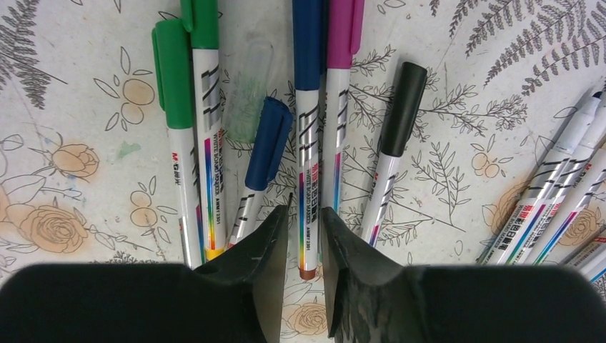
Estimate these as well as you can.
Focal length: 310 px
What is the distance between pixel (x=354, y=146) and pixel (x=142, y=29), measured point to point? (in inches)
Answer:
~4.1 inches
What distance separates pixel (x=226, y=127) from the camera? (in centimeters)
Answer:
~13.4 centimeters
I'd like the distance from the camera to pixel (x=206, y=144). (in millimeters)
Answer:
~133 millimeters
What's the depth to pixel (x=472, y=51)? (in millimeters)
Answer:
~142 millimeters
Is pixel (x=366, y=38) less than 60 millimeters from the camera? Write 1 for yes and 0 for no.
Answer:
0
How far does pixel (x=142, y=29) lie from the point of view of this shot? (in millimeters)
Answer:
~123 millimeters
